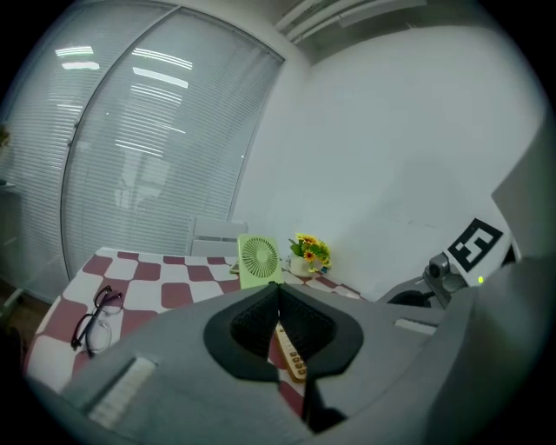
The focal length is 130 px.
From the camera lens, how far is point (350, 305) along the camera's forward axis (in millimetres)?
64

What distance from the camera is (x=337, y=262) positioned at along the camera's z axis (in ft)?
1.729

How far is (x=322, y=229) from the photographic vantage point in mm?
612

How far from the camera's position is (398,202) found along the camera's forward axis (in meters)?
0.384

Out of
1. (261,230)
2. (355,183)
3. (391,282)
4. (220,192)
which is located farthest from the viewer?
(261,230)

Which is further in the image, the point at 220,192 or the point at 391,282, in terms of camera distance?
the point at 220,192

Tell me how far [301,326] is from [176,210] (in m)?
0.791

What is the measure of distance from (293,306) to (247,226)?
818 mm

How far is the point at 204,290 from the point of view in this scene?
254mm

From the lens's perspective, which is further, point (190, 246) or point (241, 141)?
point (241, 141)

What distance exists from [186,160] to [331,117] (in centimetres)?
88.5

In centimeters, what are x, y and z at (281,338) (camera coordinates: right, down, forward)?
(0.6, 19.3, 17.3)

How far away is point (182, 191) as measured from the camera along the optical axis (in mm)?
609

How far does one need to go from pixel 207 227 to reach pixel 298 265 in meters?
0.532

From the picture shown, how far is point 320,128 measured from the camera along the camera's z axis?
0.713 m

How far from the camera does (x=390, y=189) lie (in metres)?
0.409

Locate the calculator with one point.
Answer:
(289, 353)

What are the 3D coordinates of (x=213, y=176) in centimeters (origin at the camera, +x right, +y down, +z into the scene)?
(-37.9, -26.4, 69.8)
